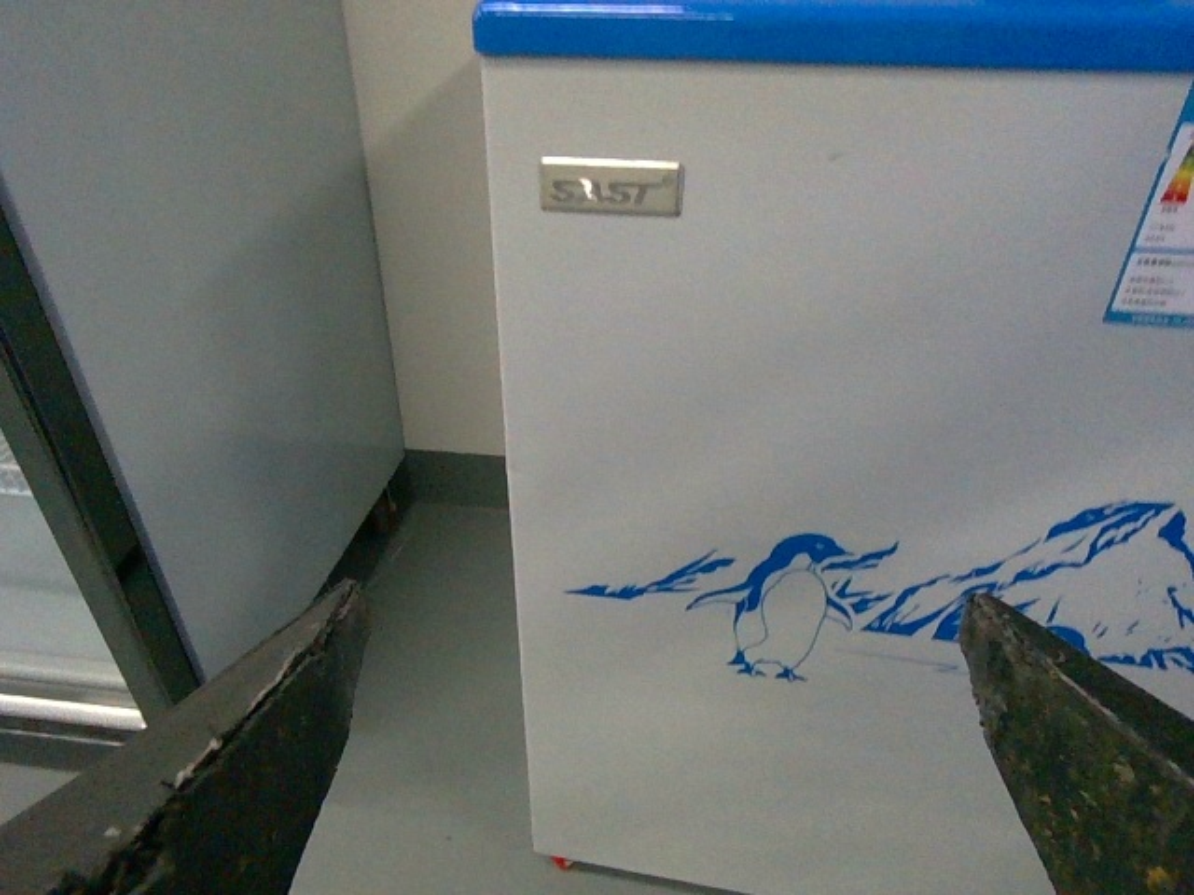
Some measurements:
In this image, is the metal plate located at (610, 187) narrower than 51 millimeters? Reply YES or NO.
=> YES
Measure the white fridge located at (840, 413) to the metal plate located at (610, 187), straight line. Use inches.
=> Roughly 6.8 inches
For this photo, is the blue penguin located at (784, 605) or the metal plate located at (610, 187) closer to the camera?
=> The metal plate
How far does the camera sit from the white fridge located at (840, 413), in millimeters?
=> Roughly 407 millimeters
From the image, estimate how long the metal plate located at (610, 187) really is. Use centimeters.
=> Roughly 6.9 centimeters
